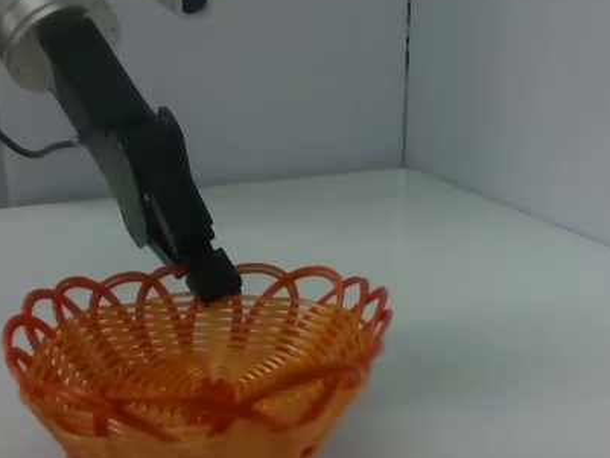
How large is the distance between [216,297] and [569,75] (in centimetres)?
41.6

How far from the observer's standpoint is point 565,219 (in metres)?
0.750

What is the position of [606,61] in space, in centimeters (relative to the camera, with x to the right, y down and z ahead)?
(22.0, -12.2, 68.7)

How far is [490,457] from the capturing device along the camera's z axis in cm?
41.1

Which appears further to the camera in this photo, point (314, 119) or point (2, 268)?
point (314, 119)

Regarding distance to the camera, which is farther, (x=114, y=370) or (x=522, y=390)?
(x=522, y=390)

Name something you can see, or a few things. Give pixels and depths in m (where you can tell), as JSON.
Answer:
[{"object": "basket", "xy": [200, 399]}, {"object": "grey wall", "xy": [562, 43], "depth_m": 0.729}]

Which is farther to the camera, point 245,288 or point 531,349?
point 245,288

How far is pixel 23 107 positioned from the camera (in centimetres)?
82.8

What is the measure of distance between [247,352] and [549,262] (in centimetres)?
32.4

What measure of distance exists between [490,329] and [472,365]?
0.175 ft

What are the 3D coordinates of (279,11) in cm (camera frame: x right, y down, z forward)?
(-2.5, -20.5, 88.5)

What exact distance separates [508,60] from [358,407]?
1.424 ft

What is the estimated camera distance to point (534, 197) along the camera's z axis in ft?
2.566

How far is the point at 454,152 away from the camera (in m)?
0.885

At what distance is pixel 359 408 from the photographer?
17.93 inches

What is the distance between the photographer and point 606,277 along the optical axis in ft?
2.101

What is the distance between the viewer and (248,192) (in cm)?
88.1
